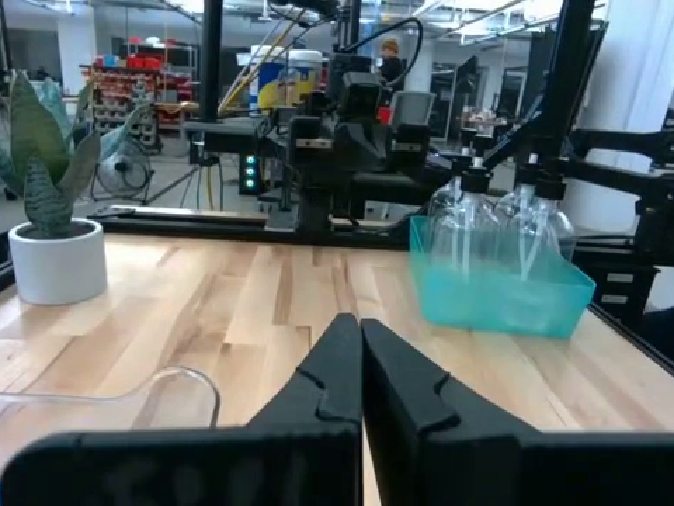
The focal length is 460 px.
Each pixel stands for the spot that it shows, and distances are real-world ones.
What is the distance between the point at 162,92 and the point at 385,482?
4.625m

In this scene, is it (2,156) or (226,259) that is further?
(226,259)

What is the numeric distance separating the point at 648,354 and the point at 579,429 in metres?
0.188

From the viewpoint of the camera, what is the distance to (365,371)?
84 mm

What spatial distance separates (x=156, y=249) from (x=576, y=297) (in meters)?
0.559

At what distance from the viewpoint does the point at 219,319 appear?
1.610ft

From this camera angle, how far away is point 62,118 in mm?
460

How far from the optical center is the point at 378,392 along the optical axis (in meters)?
0.082

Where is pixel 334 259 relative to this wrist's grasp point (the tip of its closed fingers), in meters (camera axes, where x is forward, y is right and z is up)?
(0.577, -0.011, 0.011)

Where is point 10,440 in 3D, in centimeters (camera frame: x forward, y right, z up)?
(31.5, -23.5, -13.5)

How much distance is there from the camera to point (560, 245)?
0.529 meters

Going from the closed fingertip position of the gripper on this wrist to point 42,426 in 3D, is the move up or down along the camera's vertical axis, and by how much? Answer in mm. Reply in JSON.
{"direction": "down", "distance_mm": 110}

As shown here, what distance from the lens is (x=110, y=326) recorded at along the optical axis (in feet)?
1.513

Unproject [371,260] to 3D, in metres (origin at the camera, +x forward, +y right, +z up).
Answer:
(0.699, 0.052, -0.012)

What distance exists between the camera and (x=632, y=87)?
3499 millimetres

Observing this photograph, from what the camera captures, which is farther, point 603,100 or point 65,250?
point 603,100

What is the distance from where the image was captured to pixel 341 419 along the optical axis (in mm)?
60

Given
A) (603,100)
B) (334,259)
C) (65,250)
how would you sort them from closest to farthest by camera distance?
(65,250) → (334,259) → (603,100)

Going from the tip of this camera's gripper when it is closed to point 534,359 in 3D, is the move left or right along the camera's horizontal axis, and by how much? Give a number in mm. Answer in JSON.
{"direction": "right", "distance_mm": 197}

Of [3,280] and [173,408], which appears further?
[3,280]

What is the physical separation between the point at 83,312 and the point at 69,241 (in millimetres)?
81

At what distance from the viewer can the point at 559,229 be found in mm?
522

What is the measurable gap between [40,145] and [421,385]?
51.3 centimetres

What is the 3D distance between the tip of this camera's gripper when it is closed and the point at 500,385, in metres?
0.365

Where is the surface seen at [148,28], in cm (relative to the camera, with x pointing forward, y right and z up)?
(401.2, -169.6, 200.8)

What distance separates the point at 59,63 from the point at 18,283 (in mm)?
4479

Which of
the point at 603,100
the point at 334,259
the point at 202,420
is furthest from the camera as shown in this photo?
the point at 603,100
